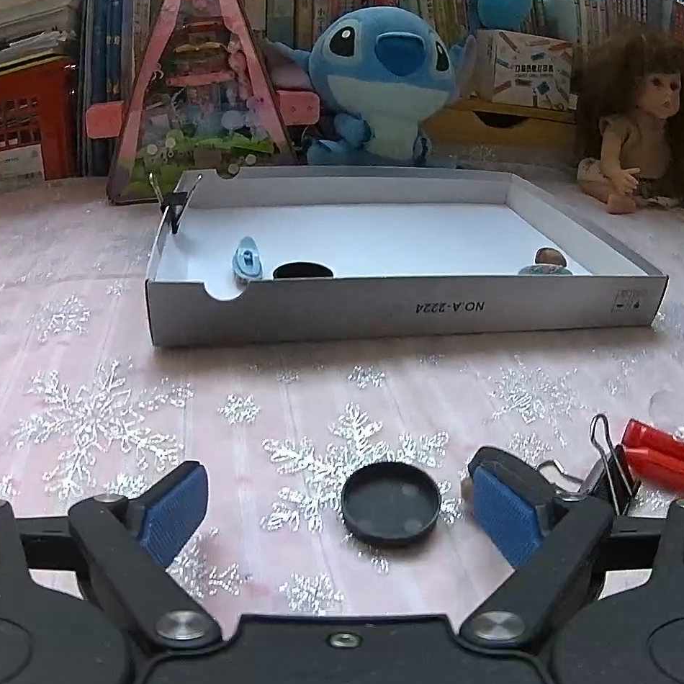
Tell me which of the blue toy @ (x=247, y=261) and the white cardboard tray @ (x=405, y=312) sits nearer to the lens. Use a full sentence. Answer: Checking the blue toy @ (x=247, y=261) against the white cardboard tray @ (x=405, y=312), the one with less depth is the white cardboard tray.
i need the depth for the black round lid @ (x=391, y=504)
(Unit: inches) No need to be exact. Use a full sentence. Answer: The distance between the lens and the black round lid @ (x=391, y=504) is 7 inches.
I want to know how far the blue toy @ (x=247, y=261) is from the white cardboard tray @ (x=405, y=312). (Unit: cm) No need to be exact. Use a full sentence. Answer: The white cardboard tray @ (x=405, y=312) lies at a distance from the blue toy @ (x=247, y=261) of about 11 centimetres.
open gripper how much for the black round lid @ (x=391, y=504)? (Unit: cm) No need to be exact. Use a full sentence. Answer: The width across the black round lid @ (x=391, y=504) works out to 3 centimetres.
